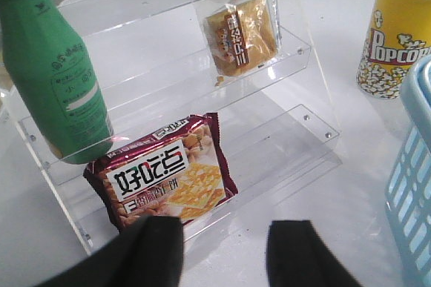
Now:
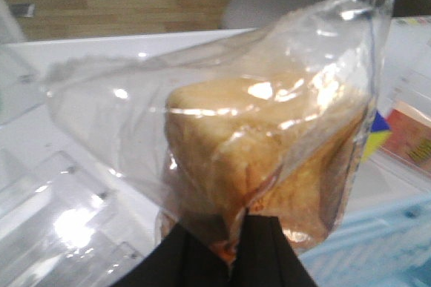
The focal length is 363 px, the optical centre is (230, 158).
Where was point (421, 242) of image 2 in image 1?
out of view
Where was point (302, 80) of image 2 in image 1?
out of view
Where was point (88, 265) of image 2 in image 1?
[265, 124]
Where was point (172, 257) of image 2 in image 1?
on the gripper
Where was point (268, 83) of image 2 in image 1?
out of view
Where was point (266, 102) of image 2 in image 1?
out of view
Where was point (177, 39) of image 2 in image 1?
out of view
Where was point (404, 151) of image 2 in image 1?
out of view
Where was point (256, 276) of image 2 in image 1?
on the gripper
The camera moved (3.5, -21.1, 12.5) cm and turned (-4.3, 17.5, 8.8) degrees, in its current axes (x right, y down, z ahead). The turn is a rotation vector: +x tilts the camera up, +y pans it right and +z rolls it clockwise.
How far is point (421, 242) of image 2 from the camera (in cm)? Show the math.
In image 1: out of view, so can't triangulate
Depth by eye ~ 35.8 cm
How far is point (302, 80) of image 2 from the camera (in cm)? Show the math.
In image 1: out of view, so can't triangulate
Depth by eye ~ 14.8 cm
